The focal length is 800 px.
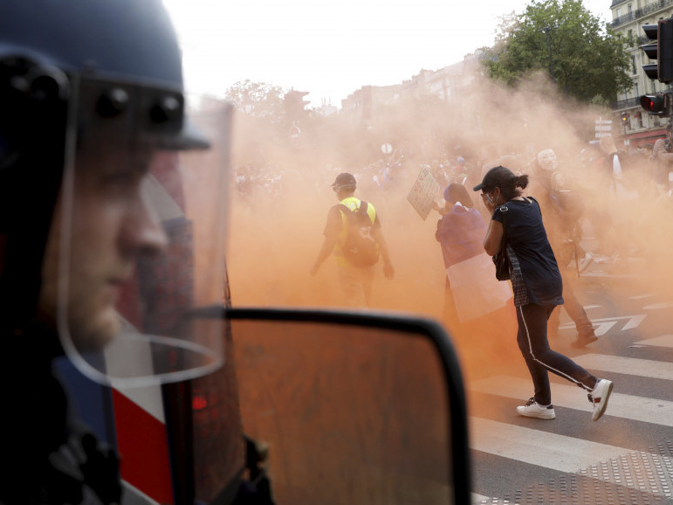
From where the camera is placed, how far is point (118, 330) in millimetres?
824

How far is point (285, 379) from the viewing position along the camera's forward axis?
3.30 feet

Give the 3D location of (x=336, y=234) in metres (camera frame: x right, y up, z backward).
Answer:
(0.00, 0.17, -7.58)

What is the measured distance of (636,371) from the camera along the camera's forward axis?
21.0 feet

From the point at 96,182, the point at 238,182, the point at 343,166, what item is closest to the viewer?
the point at 96,182

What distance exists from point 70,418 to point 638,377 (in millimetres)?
5922

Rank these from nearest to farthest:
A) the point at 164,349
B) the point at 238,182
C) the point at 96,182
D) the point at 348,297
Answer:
the point at 96,182, the point at 164,349, the point at 348,297, the point at 238,182

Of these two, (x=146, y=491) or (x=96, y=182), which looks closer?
(x=96, y=182)

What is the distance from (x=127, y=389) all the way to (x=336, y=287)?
995cm

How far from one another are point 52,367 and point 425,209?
7746 mm

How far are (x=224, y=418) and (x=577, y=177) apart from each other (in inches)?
493

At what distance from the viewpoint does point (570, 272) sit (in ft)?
32.8

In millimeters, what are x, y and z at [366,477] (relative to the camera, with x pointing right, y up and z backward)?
(33, -252, -893)

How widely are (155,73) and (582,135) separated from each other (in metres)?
16.5

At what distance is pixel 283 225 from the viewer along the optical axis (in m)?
16.8

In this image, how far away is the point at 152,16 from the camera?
104 centimetres

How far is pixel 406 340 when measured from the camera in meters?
0.75

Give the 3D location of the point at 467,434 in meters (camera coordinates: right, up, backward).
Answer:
(0.12, -0.17, -0.72)

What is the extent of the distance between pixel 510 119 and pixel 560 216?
6.80 m

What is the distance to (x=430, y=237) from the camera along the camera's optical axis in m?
13.5

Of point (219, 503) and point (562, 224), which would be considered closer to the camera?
point (219, 503)

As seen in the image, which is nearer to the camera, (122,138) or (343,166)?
(122,138)

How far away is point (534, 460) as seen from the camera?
15.0 feet
